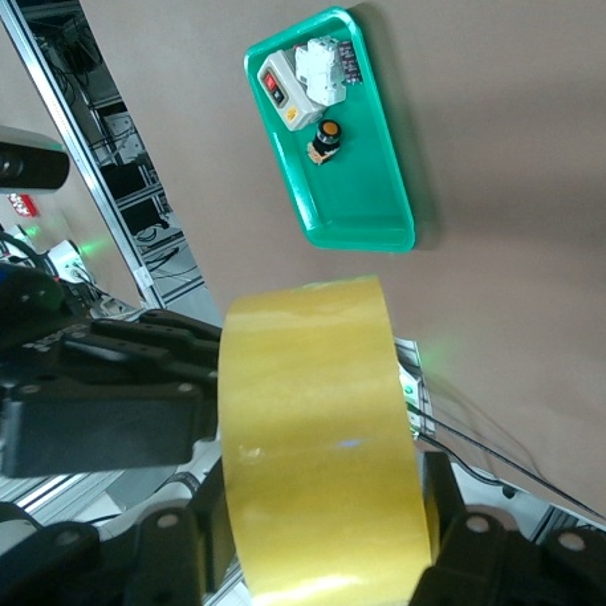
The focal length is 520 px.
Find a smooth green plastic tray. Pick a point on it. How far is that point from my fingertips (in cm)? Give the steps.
Where the fingertips would meet: at (340, 476), depth: about 16.4 cm
Smooth green plastic tray: at (352, 204), depth: about 82.0 cm
Forward = object depth - fingertip depth = 82.0 - 16.4 = 65.6 cm
Right of the fingertips: about -2.5 cm
Down from the fingertips: about -19.5 cm
Straight-line distance = sqrt(forward^2 + right^2 + down^2) = sqrt(65.6^2 + (-2.5)^2 + (-19.5)^2) = 68.5 cm
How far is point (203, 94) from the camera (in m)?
0.970
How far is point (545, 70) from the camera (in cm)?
51.7
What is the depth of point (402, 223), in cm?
74.9
